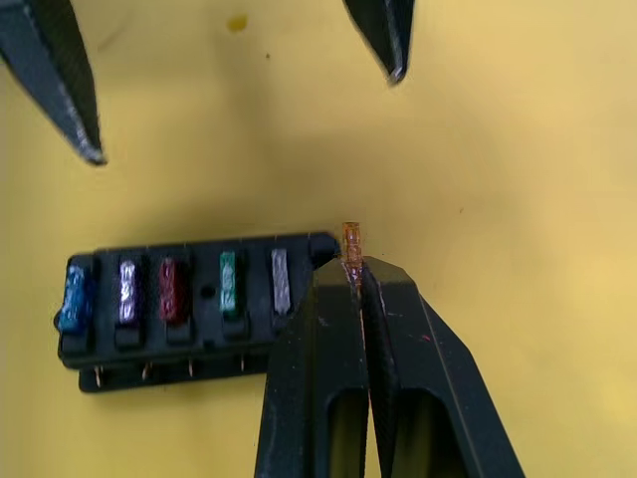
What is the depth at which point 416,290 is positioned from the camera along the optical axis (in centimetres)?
7.6

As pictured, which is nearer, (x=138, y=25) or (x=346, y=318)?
(x=346, y=318)

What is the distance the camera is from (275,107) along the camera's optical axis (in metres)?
0.182

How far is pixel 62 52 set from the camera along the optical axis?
0.083 m

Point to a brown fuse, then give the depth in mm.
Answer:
(351, 242), 109 mm

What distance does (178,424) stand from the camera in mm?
131

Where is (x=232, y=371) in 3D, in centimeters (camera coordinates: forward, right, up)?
(13.4, -3.0, -4.6)

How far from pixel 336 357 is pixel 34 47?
3.31 inches

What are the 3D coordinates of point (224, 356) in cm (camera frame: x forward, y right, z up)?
(13.2, -3.2, -4.1)

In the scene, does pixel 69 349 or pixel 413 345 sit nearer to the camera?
pixel 413 345

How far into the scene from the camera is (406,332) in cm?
6.7

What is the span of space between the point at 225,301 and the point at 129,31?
15.2 cm

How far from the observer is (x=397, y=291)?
3.00 inches

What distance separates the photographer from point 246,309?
12.4 cm

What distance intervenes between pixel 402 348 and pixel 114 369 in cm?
10.9

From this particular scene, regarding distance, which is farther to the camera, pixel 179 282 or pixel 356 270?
pixel 179 282

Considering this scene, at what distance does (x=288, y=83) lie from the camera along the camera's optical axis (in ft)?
0.615
